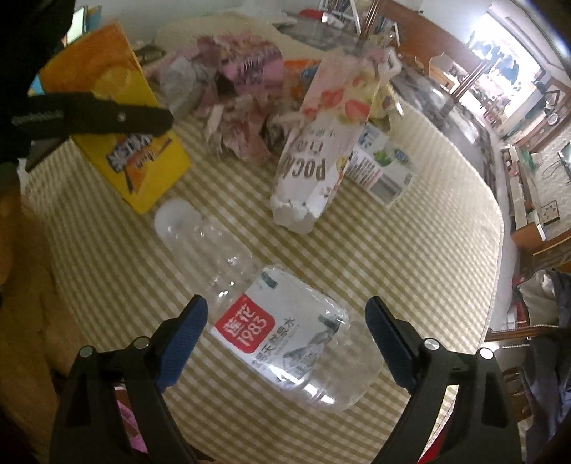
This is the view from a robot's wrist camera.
1. Determine whether the spot at pixel (395, 85) is positioned at a distance of less than 0.1 metres from the camera.
no
2. Please report the distance between the lens and the spot at pixel (327, 91). Report lengths in m.
0.131 metres
3. The spot at pixel (418, 325) is how far from the camera? Report lengths in m.
0.148 metres
4. Find the depth of the spot at pixel (161, 161). Report lengths in m.
0.130 metres
